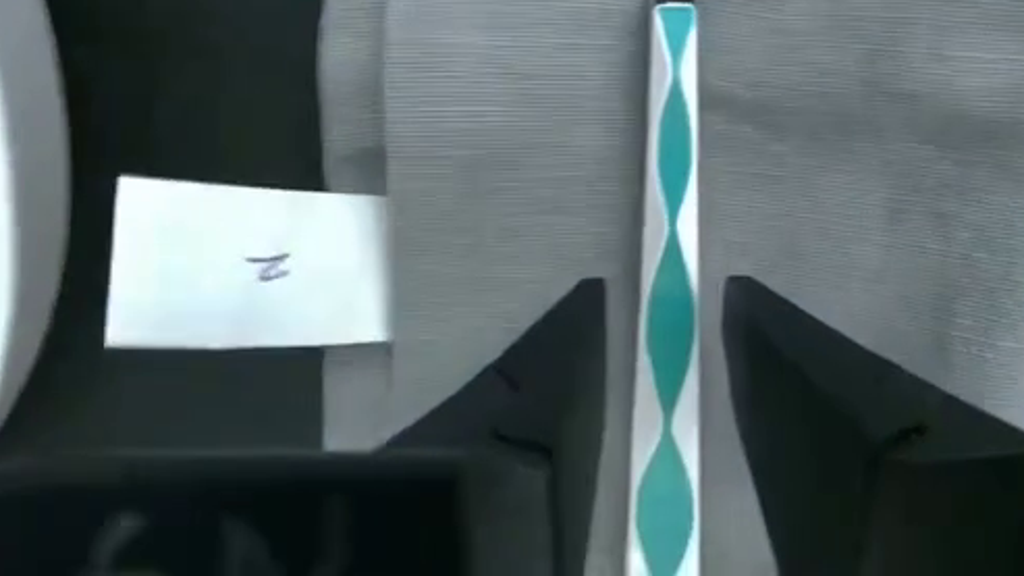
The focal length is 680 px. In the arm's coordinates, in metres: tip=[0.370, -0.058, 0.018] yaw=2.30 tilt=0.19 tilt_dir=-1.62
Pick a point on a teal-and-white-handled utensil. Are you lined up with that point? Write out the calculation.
Teal-and-white-handled utensil: pixel (667, 346)
Where the gripper would land: (683, 294)
Offset right in the image ~ -0.002 m
Offset up in the image ~ -0.009 m
Image right, in the arm's axes = (cos(yaw), sin(yaw)) = (cos(2.30), sin(2.30)) = (-0.666, 0.746)
Image up, in the arm's axes = (-sin(yaw), cos(yaw)) = (-0.746, -0.666)
Move = offset right * image right + offset up * image up = -0.002 * (-0.666, 0.746) + (-0.009) * (-0.746, -0.666) = (0.008, 0.005) m
New position = tip + move = (0.370, -0.058) + (0.008, 0.005) = (0.378, -0.053) m
Distance to move = sqrt(0.008**2 + 0.005**2) = 0.009 m
Lined up (within 0.02 m)? 0.009 < 0.02, so yes
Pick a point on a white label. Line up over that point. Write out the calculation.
White label: pixel (246, 263)
Where the gripper would land: (683, 294)
Offset right in the image ~ -0.072 m
Offset up in the image ~ 0.007 m
Image right, in the arm's axes = (cos(yaw), sin(yaw)) = (cos(2.30), sin(2.30)) = (-0.666, 0.746)
Image up, in the arm's axes = (-sin(yaw), cos(yaw)) = (-0.746, -0.666)
Move = offset right * image right + offset up * image up = -0.072 * (-0.666, 0.746) + 0.007 * (-0.746, -0.666) = (0.043, -0.058) m
New position = tip + move = (0.370, -0.058) + (0.043, -0.058) = (0.413, -0.116) m
Distance to move = sqrt(0.043**2 + (-0.058)**2) = 0.072 m
Lined up before moving (within 0.02 m)? 0.072 >= 0.02, so no
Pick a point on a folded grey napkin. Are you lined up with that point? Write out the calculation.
Folded grey napkin: pixel (892, 140)
Where the gripper would land: (683, 294)
Offset right in the image ~ 0.035 m
Offset up in the image ~ 0.027 m
Image right, in the arm's axes = (cos(yaw), sin(yaw)) = (cos(2.30), sin(2.30)) = (-0.666, 0.746)
Image up, in the arm's axes = (-sin(yaw), cos(yaw)) = (-0.746, -0.666)
Move = offset right * image right + offset up * image up = 0.035 * (-0.666, 0.746) + 0.027 * (-0.746, -0.666) = (-0.043, 0.008) m
New position = tip + move = (0.370, -0.058) + (-0.043, 0.008) = (0.327, -0.050) m
Distance to move = sqrt((-0.043)**2 + 0.008**2) = 0.044 m
Lined up (within 0.02 m)? 0.044 >= 0.02, so no
